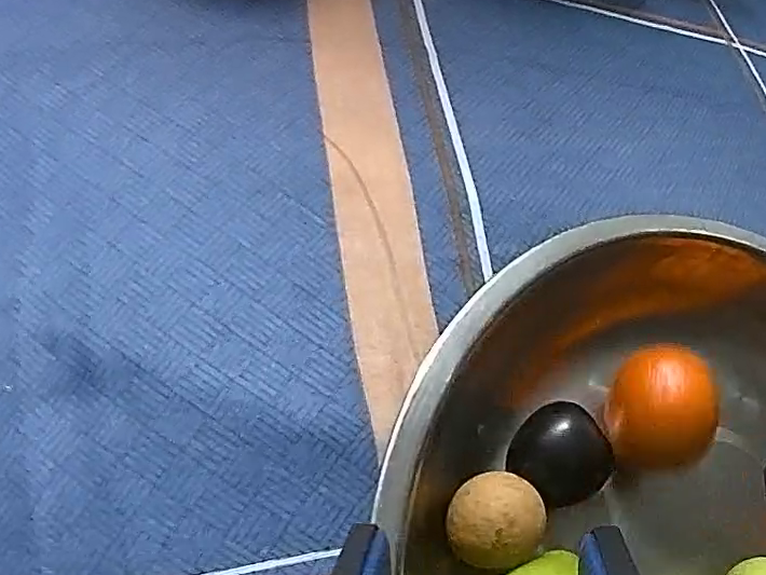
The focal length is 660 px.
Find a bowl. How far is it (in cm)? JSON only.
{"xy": [547, 331], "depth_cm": 18.8}
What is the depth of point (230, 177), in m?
0.184
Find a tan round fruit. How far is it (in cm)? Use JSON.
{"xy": [493, 511], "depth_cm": 15.7}
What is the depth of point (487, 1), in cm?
25.9
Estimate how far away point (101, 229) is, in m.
0.165
